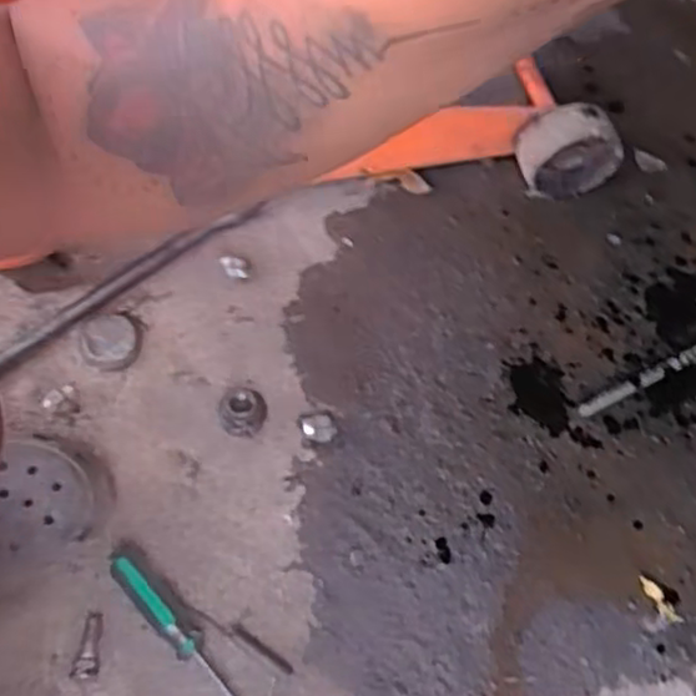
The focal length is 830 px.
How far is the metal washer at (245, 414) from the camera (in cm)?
69.3
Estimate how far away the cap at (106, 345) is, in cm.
71.3
